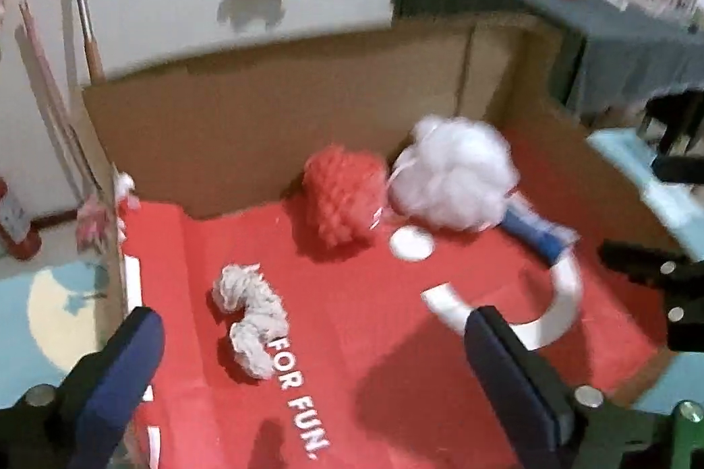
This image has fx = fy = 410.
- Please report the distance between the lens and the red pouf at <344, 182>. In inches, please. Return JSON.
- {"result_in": 10.9}
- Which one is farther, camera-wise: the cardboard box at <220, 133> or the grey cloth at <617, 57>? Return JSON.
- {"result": "grey cloth"}
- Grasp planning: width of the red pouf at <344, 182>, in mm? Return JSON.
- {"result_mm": 54}
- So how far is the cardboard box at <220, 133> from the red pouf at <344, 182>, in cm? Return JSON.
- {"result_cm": 9.0}
